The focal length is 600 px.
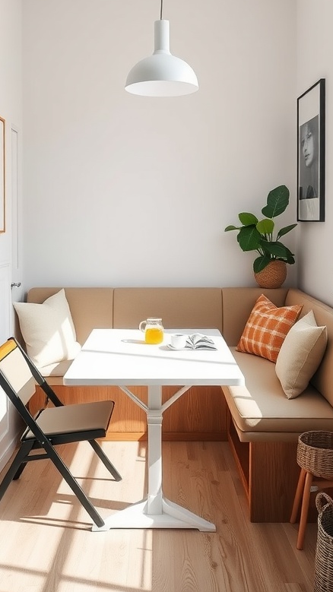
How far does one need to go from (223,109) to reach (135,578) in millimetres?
2971

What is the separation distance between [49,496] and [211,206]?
7.07 ft

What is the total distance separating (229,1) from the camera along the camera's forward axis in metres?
4.01

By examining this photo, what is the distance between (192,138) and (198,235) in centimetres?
66

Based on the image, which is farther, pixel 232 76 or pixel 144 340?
pixel 232 76

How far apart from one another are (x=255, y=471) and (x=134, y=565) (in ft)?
2.21

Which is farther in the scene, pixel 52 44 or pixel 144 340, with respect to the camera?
pixel 52 44

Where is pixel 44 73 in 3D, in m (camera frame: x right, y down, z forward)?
(-0.83, -1.52, 4.03)

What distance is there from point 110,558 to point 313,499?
94 cm

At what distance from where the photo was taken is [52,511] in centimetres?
287

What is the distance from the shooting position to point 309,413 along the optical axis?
2752mm

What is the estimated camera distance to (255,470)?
108 inches

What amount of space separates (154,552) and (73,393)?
1.42 metres

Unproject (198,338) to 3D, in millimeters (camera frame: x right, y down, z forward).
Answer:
(155, 208, 2963)

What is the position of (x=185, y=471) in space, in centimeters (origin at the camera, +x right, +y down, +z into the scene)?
(10, 96, 334)

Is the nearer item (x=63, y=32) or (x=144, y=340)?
(x=144, y=340)

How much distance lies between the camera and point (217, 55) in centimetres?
404

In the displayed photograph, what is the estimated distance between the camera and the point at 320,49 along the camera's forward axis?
3.46m

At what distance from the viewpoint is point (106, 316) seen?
13.1 ft

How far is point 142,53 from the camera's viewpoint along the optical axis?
4.04 m

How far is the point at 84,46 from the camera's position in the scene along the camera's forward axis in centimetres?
402
